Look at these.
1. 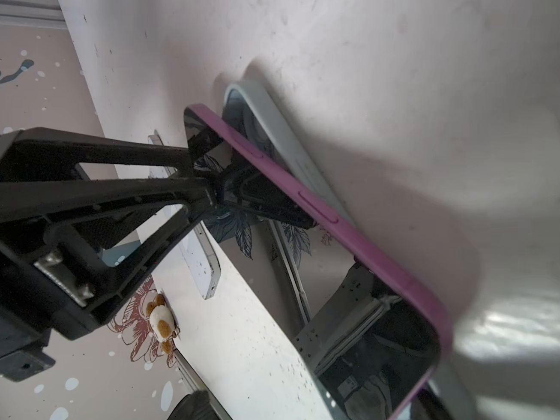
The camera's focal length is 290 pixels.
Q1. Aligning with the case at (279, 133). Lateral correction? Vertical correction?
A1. left by 1.0 cm / up by 7.2 cm

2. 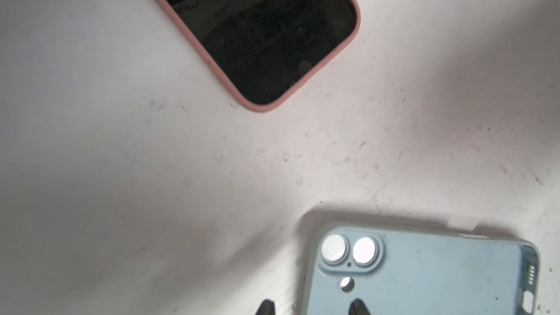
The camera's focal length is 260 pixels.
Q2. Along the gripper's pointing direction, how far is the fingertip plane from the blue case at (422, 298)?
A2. 3.9 cm

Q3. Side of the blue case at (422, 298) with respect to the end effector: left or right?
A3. right

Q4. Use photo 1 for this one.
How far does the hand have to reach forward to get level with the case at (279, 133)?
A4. 4.8 cm

